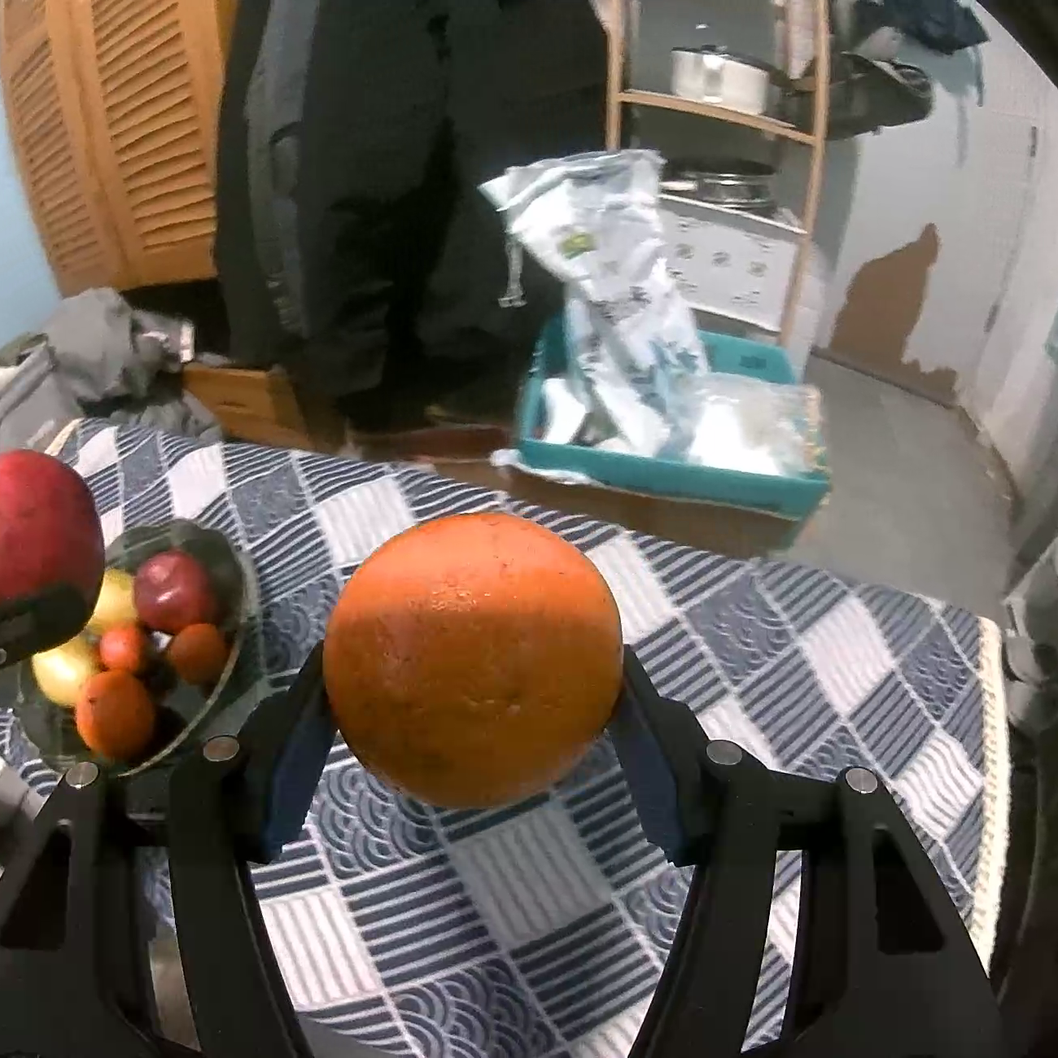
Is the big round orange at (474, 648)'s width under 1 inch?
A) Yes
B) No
B
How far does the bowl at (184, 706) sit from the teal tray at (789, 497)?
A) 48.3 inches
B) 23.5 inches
B
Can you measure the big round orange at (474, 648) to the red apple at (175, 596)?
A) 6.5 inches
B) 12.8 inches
B
